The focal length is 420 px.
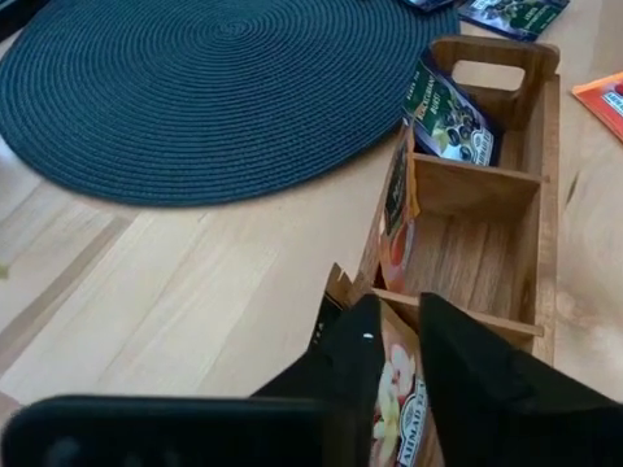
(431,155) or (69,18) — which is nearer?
(431,155)

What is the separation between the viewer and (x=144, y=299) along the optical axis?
236mm

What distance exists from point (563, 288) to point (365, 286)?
123 mm

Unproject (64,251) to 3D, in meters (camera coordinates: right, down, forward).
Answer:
(-0.146, 0.011, 0.260)

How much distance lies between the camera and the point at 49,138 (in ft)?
1.036

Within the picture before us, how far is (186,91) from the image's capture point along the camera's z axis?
0.330 metres

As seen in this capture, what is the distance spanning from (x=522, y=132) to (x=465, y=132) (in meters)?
0.046

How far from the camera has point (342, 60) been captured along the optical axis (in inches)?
13.07

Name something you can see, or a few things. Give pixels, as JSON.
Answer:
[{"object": "tea sachet", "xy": [396, 388]}]

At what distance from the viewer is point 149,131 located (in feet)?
1.012

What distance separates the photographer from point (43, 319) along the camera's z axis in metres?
0.236

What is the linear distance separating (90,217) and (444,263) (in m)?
0.217

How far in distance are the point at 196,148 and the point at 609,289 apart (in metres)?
0.265

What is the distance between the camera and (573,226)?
229 millimetres

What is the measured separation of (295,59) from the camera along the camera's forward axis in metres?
0.338

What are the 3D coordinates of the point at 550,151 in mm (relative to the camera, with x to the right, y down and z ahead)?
(119, -41, 198)

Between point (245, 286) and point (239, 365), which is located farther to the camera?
point (245, 286)

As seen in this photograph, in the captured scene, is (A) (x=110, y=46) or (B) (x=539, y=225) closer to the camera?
(B) (x=539, y=225)
